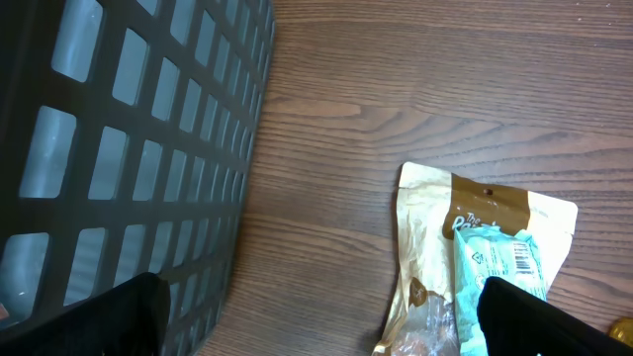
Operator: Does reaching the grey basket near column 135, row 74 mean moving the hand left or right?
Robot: From what I can see, left.
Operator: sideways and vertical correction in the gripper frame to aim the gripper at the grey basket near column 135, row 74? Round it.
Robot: The gripper should go 7cm to the left and 5cm up.
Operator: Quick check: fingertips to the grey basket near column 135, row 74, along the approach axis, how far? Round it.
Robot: Close to 6cm.
